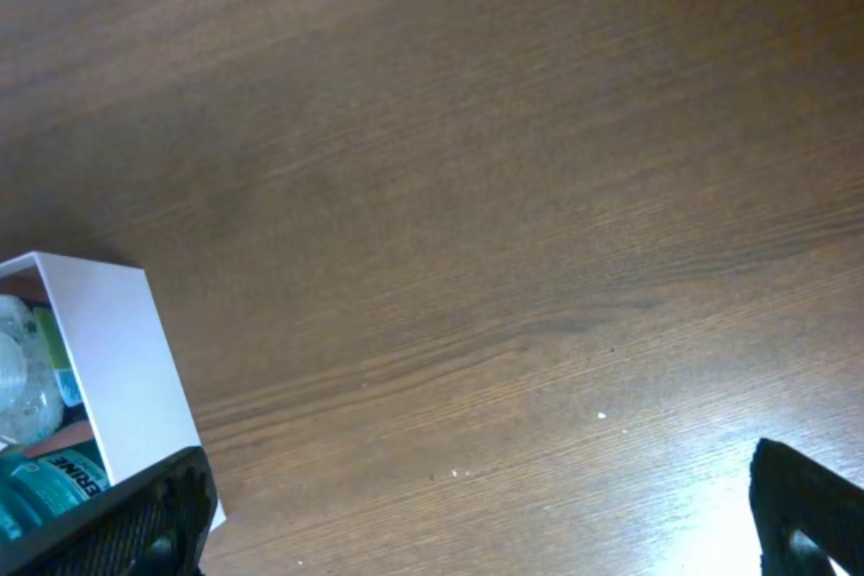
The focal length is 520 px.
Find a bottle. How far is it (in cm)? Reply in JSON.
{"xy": [10, 402], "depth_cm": 25.8}
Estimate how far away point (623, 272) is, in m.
0.362
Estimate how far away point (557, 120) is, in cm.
37.3
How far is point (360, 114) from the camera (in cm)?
37.9
